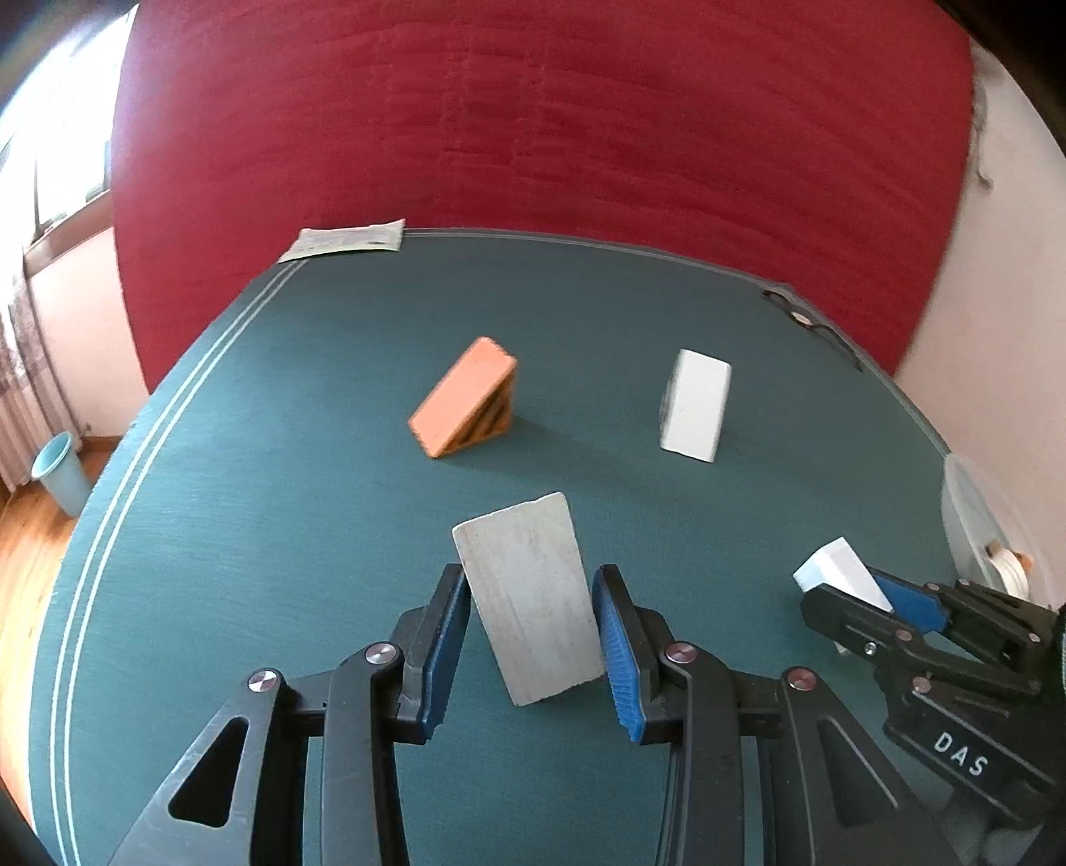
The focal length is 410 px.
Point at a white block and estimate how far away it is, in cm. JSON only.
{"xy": [520, 554], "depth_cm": 9.6}
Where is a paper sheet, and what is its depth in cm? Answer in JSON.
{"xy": [312, 242], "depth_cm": 39.0}
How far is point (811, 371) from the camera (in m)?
0.334
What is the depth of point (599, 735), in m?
0.114
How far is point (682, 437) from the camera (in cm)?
21.1
